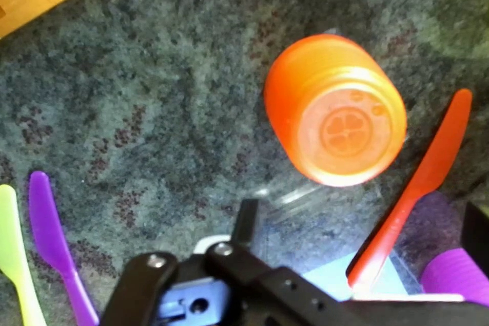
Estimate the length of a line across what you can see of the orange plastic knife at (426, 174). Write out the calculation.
True size: about 17.1 cm
Opposite edges: (355, 291), (471, 101)
Size in pixels = sqrt((471 - 355)^2 + (291 - 101)^2) = 223 px
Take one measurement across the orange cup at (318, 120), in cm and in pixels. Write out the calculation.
True size: about 5.5 cm
Opposite edges: (282, 146), (384, 74)
Size in pixels = sqrt((384 - 282)^2 + (146 - 74)^2) = 125 px
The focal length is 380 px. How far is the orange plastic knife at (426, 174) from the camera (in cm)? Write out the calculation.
Depth = focal length * true size / size in pixels = 380 * 17.1 / 223 = 29.1 cm
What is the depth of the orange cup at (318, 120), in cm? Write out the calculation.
Depth = focal length * true size / size in pixels = 380 * 5.5 / 125 = 16.7 cm
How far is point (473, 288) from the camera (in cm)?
24.6
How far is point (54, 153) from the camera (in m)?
0.253
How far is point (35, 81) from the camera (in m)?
0.235
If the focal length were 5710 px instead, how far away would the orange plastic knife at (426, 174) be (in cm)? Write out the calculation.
Depth = focal length * true size / size in pixels = 5710 * 17.1 / 223 = 437.9 cm
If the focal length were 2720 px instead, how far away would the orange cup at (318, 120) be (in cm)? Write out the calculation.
Depth = focal length * true size / size in pixels = 2720 * 5.5 / 125 = 119.7 cm
